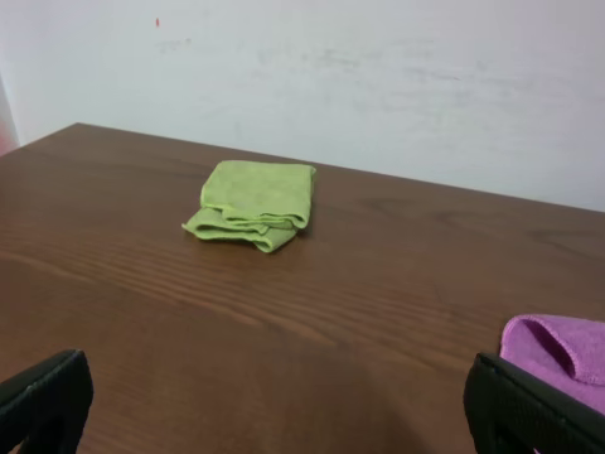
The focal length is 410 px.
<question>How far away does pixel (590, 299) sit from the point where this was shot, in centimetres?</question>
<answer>I'd say 41.1 centimetres.</answer>
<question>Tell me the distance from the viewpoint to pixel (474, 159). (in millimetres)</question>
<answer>Depth: 603 millimetres.</answer>
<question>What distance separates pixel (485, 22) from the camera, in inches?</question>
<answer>Pixel (485, 22) sits about 20.6 inches away.</answer>
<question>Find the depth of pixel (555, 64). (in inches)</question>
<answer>Approximately 20.8 inches.</answer>
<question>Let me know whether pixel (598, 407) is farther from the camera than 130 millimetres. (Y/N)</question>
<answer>Y</answer>
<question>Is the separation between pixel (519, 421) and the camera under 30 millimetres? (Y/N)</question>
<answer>N</answer>
